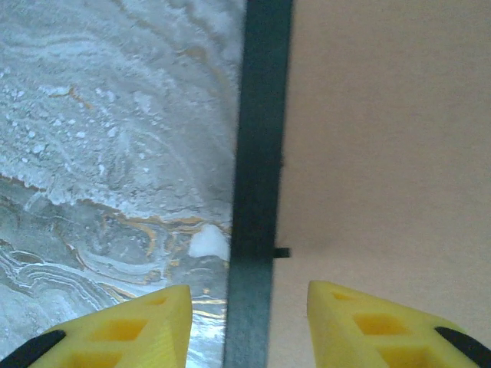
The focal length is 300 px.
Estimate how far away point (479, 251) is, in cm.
14.2
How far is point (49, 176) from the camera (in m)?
0.15
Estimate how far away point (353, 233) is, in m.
0.14
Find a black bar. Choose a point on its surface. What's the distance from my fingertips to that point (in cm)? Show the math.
Where the fingertips would meet: pixel (249, 297), depth ≈ 9.3 cm
Black bar: pixel (268, 17), depth ≈ 13.3 cm
Forward = object depth − fingertip depth = 13.3 − 9.3 = 4.0 cm
Right of the fingertips ≈ 0.9 cm
Down from the fingertips ≈ -11.0 cm
Total distance = √(forward² + right² + down²) = √(4.0² + 0.9² + (-11.0)²) = 11.7 cm
